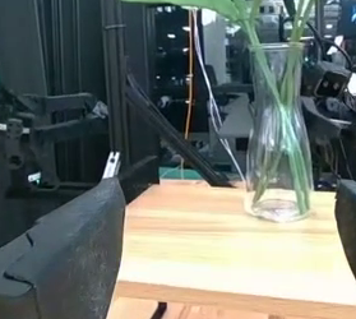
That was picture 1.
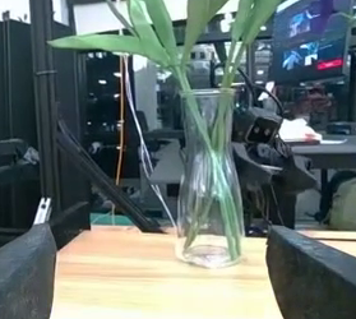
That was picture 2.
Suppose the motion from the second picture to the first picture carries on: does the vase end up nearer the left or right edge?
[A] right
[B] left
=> [A]
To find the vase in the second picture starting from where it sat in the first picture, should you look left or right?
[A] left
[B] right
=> [A]
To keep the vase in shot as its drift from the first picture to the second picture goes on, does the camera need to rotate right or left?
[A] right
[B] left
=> [B]
